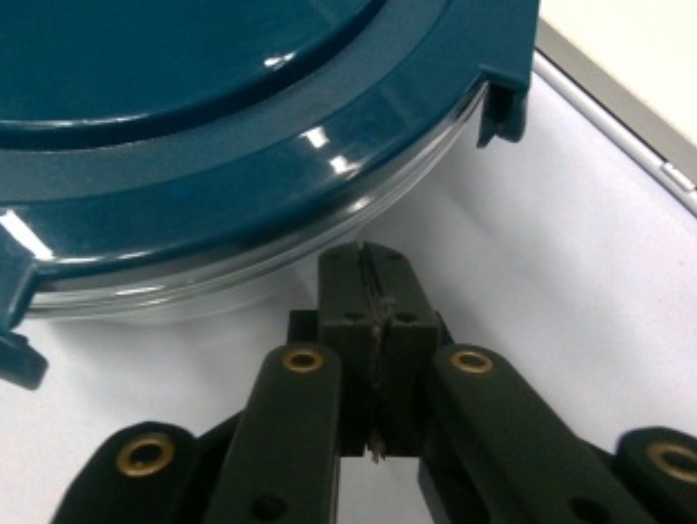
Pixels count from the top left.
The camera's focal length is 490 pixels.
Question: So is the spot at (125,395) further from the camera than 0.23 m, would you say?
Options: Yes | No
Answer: No

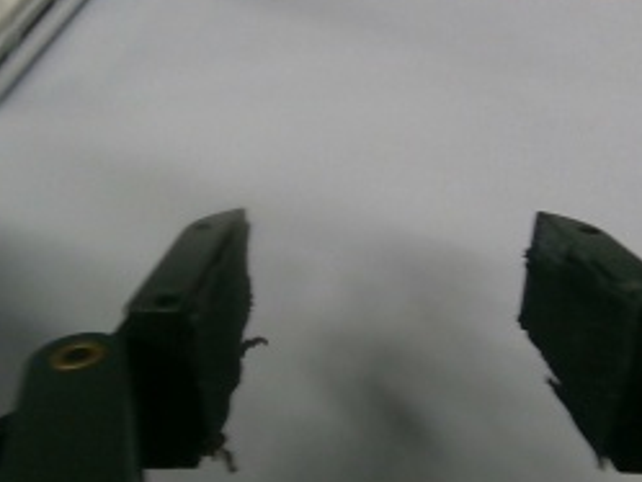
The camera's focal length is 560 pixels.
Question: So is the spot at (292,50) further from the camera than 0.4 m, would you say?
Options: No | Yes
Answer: No

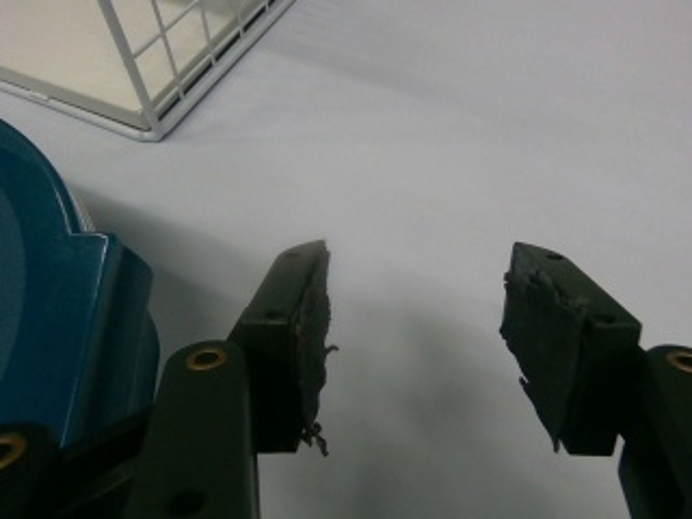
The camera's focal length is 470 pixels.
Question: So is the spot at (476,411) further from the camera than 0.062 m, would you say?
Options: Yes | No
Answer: Yes

